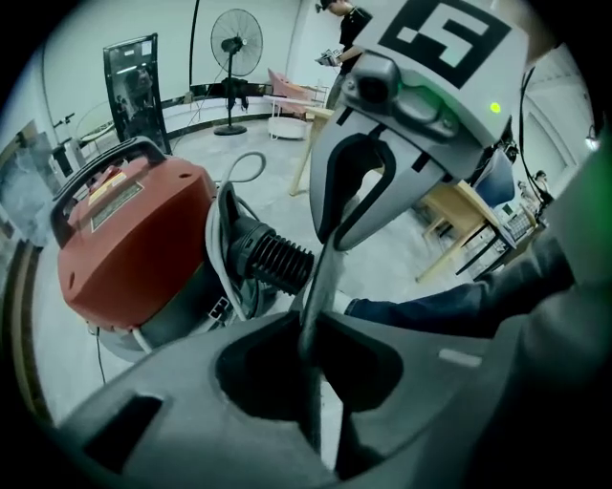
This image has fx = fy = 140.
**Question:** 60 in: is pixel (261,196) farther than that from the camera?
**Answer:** No.

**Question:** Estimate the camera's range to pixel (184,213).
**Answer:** 3.4 in.

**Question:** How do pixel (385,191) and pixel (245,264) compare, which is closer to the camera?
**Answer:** Pixel (385,191).

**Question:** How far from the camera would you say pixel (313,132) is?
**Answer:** 21.2 in.

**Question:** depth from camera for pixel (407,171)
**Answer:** 3.1 in.

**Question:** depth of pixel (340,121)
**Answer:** 3.7 in.

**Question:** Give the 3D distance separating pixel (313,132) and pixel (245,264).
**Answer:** 25.6 in.

